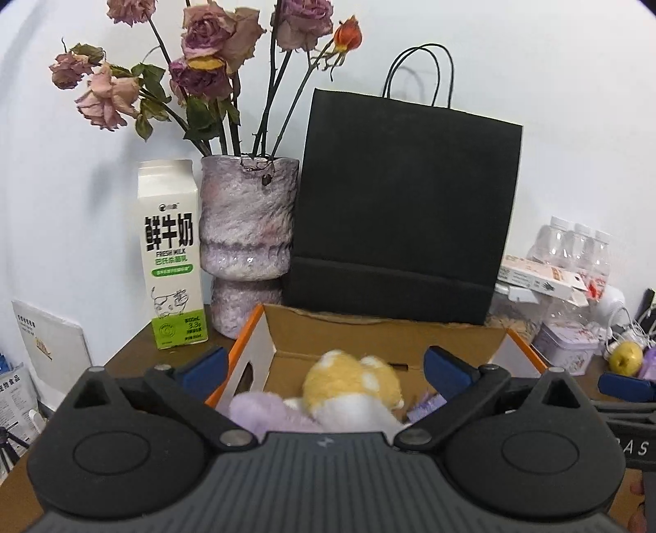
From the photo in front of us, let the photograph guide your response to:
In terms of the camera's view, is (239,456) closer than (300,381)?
Yes

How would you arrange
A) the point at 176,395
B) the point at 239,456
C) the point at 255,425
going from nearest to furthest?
the point at 239,456 < the point at 176,395 < the point at 255,425

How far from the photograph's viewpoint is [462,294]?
342 millimetres

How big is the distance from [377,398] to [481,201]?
9.37 inches

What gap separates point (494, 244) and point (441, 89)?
241mm

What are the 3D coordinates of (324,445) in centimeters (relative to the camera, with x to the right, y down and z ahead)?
(0.0, 3.6, 5.7)

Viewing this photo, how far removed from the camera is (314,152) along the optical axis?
31.6cm

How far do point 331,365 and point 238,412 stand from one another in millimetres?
96

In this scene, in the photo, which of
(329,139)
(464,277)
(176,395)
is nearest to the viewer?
(176,395)

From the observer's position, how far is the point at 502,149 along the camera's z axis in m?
0.281

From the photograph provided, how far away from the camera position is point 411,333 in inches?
13.88

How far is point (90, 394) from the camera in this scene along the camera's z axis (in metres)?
0.069

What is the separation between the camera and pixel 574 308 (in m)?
0.401

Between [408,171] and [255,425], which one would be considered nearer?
[255,425]

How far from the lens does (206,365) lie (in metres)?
0.113

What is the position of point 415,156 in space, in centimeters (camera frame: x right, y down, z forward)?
(9.6, -12.8, 30.7)

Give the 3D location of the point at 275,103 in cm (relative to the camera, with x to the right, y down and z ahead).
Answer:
(-7.4, -24.7, 39.1)

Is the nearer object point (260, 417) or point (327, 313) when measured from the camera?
point (260, 417)

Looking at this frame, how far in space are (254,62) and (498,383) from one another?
483 mm

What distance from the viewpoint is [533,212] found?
1.345 ft

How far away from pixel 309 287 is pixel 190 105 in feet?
0.859

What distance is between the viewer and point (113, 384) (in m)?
0.071

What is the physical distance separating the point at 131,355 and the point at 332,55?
0.391 m
